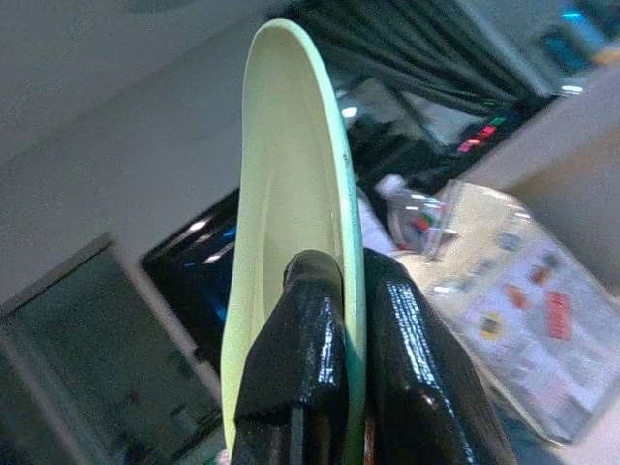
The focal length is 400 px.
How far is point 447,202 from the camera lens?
447 millimetres

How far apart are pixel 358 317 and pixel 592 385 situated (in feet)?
1.29

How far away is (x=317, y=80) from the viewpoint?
8.9cm

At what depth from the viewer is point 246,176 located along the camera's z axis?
221 millimetres

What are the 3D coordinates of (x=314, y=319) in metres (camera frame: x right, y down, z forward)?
(0.000, 0.014, 0.063)

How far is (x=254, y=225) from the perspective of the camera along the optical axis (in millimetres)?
219

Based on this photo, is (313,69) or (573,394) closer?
(313,69)

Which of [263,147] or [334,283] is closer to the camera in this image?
[334,283]

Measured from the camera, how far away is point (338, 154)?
8.0 centimetres

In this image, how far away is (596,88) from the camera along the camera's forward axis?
0.27 metres

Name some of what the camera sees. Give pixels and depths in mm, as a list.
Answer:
- pale green round plate (291, 223): 176 mm

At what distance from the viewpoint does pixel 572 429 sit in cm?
33.8

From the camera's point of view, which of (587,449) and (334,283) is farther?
(587,449)

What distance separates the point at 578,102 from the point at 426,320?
0.30m

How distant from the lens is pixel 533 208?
0.41 metres

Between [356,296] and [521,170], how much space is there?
36.5cm

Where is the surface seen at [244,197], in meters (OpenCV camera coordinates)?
(-0.039, -0.020, 0.223)
